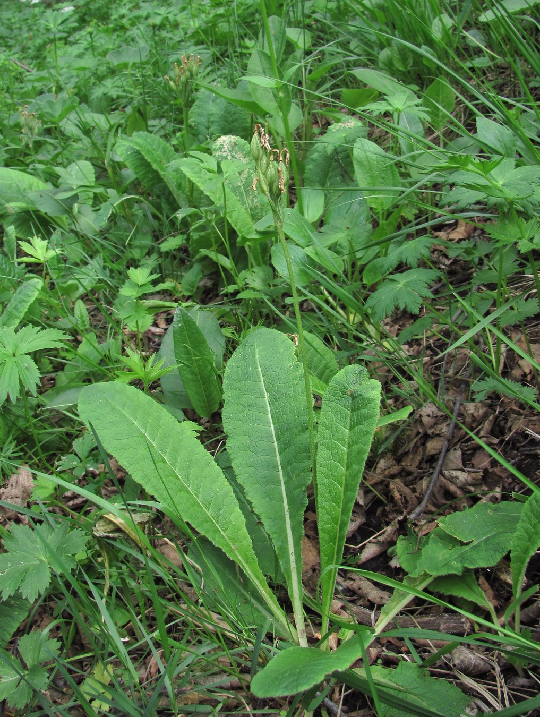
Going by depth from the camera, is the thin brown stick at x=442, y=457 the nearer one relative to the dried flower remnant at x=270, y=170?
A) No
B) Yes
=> A
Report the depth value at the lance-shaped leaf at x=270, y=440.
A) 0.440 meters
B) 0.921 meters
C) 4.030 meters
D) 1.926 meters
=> A
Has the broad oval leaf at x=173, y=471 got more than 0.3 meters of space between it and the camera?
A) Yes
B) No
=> A
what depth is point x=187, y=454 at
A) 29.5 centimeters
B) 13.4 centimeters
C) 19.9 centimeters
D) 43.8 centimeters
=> D
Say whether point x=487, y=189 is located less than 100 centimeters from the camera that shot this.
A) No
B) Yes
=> B
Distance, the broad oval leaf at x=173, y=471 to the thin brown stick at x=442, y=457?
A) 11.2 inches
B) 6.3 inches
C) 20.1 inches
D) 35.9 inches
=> B
